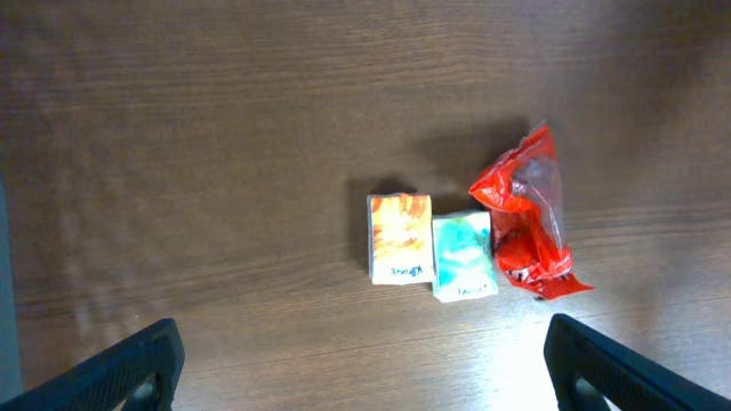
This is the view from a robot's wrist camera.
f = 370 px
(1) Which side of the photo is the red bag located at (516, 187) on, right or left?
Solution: right
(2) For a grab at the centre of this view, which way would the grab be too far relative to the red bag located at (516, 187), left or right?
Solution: left
